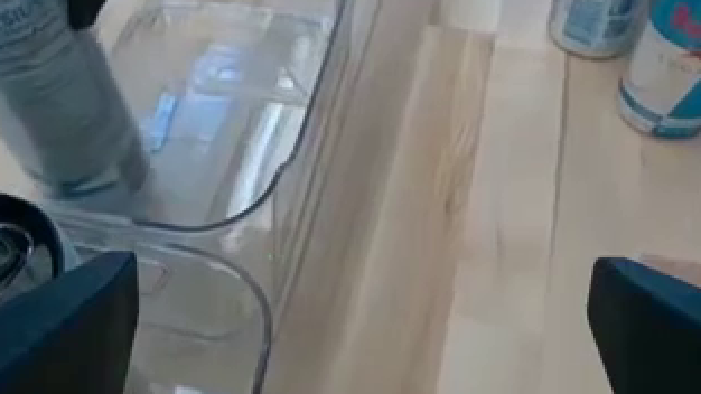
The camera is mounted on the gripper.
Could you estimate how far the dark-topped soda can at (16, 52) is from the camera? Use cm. 26.1 centimetres
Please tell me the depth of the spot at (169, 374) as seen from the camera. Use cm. 33.2 centimetres
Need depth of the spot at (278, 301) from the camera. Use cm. 35.6 centimetres
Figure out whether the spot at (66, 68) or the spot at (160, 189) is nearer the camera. the spot at (66, 68)
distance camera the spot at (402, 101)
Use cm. 43.3 centimetres
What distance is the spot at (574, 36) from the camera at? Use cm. 44.7 centimetres
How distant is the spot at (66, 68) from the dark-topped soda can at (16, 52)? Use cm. 2.3 centimetres
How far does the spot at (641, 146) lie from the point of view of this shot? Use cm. 41.5 centimetres
